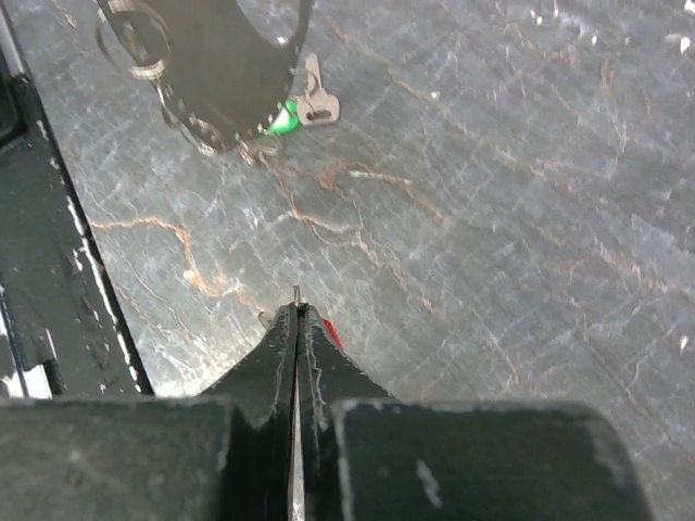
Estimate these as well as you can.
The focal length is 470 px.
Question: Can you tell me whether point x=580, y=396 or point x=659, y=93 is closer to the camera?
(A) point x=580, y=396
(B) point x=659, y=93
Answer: (A) point x=580, y=396

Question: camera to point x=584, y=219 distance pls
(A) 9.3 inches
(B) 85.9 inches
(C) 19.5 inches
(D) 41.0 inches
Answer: (A) 9.3 inches

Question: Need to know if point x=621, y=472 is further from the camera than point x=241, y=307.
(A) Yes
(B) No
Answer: (B) No

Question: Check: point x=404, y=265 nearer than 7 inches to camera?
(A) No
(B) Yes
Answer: (A) No

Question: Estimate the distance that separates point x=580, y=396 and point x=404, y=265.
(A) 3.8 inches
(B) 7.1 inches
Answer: (A) 3.8 inches

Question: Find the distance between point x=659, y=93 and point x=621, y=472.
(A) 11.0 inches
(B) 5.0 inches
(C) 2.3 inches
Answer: (A) 11.0 inches

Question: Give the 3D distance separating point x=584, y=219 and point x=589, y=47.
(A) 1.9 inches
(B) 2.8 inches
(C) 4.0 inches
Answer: (C) 4.0 inches

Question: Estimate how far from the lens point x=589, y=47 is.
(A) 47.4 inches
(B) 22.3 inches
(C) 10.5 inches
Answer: (C) 10.5 inches

